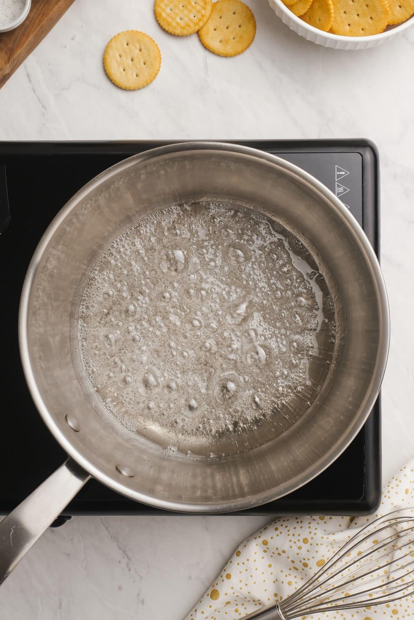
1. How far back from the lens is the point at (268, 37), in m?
0.503
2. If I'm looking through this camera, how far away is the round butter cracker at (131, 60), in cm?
49.7
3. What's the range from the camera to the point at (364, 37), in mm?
474
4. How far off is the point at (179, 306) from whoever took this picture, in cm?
45.1
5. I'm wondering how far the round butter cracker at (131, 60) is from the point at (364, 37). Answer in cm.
17.9
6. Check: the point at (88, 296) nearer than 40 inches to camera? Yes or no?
Yes.
